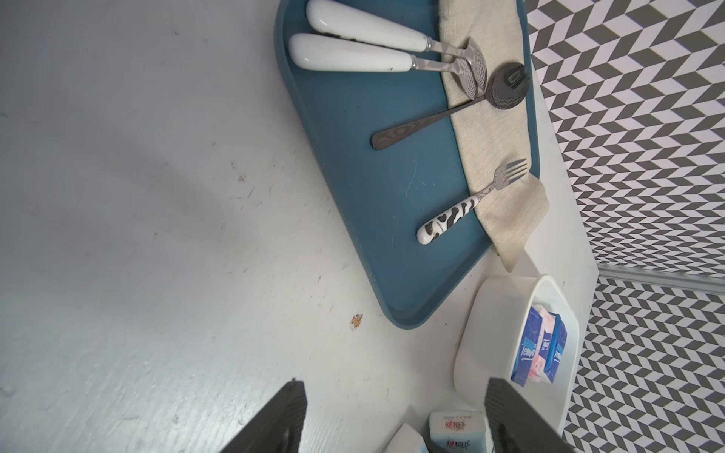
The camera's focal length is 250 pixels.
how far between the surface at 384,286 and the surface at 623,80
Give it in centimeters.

45.0

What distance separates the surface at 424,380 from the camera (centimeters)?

26.4

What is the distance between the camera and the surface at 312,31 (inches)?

6.0

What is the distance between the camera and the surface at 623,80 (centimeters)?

36.1

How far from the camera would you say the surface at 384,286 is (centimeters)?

21.1

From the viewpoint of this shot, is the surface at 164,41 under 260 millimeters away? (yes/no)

Yes.

